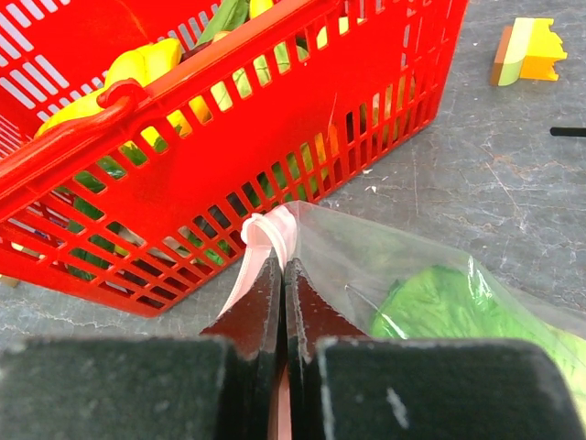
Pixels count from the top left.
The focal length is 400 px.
From this vantage point, how far off is the surface at column 197, row 148?
Answer:
Approximately 26.3 cm.
Along the viewing direction, how far away is the surface at column 366, row 148?
Answer:
Approximately 39.5 cm.
The surface at column 570, row 141 and the surface at column 426, row 223: distance?
Answer:
Approximately 17.0 cm.
Determine whether the surface at column 368, row 111 is positioned farther from the camera than the surface at column 50, row 201. Yes or no?
Answer:
Yes.
How far is the surface at column 426, row 223 from where the picture was taken?
Answer:
Approximately 38.8 cm.
Which is further into the scene, the surface at column 570, row 141 or the surface at column 488, row 419?
Answer:
The surface at column 570, row 141.
